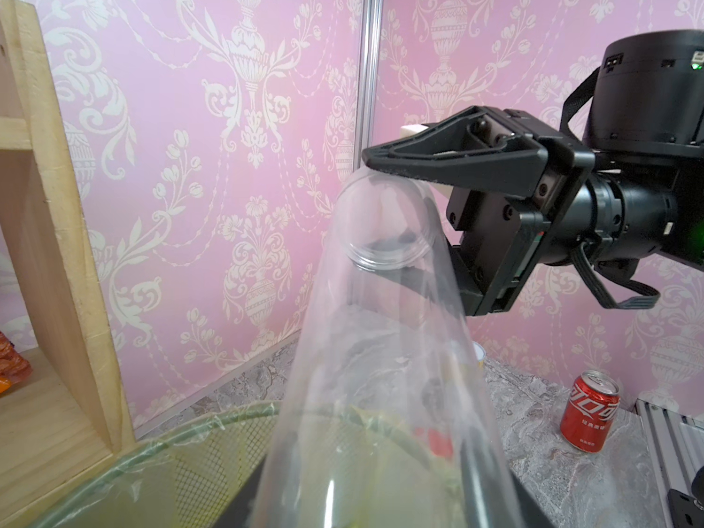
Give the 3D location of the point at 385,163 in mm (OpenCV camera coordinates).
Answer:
(16, -42, 142)

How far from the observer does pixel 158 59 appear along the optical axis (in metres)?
0.462

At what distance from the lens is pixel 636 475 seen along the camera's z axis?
45.9cm

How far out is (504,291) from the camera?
0.595 ft

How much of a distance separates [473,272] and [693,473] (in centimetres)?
64.0

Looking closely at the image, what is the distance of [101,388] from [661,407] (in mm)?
904

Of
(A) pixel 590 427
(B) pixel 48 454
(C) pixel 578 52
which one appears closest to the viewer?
(B) pixel 48 454

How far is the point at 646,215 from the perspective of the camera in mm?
169

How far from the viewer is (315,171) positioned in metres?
0.753

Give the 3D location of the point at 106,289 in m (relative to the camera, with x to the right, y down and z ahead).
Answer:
(-0.341, 0.033, 0.479)

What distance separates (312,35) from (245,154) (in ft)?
0.900

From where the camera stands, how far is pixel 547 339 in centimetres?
69.2

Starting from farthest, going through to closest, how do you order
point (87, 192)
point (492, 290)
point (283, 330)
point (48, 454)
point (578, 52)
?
1. point (283, 330)
2. point (578, 52)
3. point (87, 192)
4. point (48, 454)
5. point (492, 290)

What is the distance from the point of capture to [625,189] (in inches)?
6.73

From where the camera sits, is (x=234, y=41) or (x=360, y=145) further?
(x=360, y=145)

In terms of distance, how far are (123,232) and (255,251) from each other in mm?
229

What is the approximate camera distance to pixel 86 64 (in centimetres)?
40.9

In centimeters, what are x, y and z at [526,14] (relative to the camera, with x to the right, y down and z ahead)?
(33.7, -45.1, 58.0)

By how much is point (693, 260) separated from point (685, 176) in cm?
4.9

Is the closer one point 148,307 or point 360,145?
point 148,307

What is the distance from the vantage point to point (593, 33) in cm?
52.6

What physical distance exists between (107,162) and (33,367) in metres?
0.245
